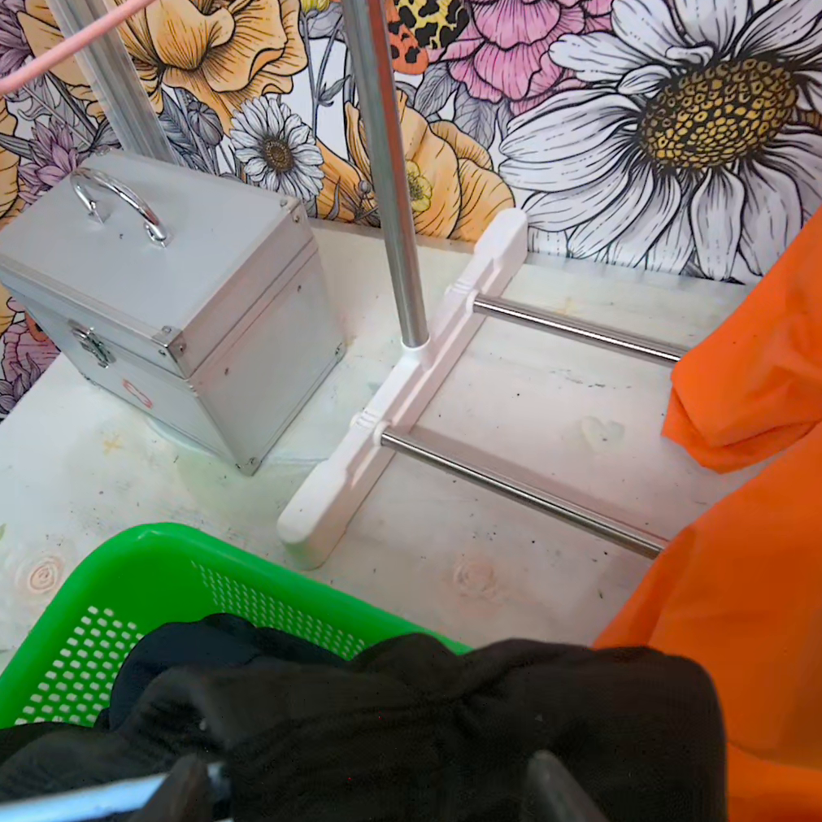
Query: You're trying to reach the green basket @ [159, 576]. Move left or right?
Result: left
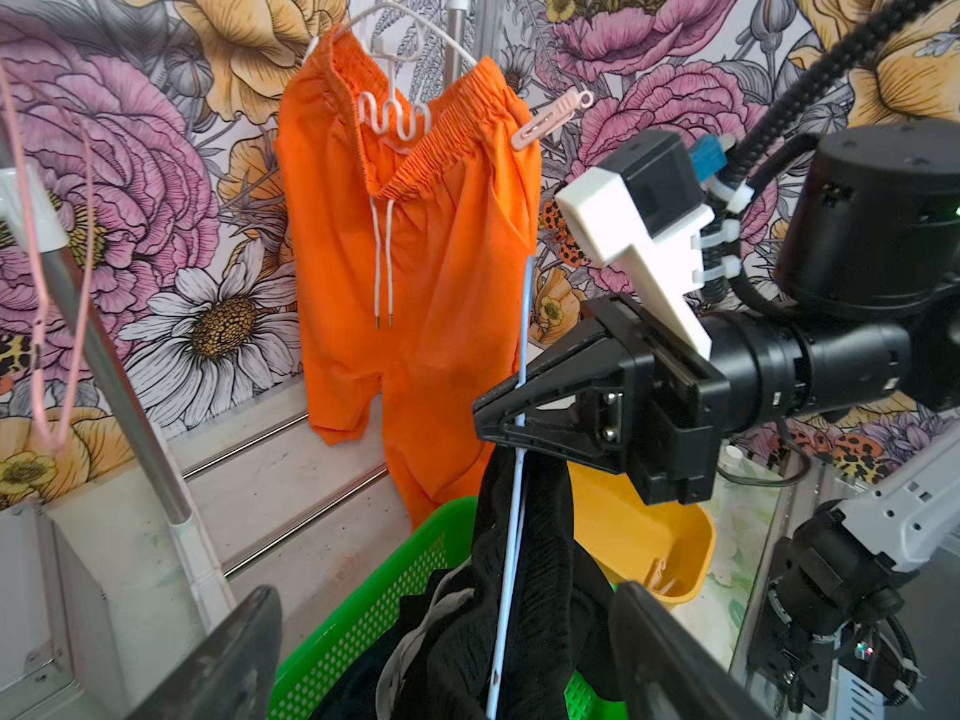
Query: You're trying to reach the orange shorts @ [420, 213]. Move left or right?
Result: left
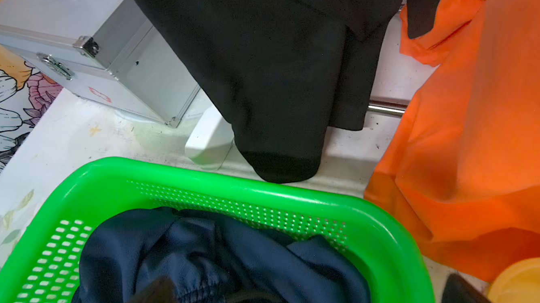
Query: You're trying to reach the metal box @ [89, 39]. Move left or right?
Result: left
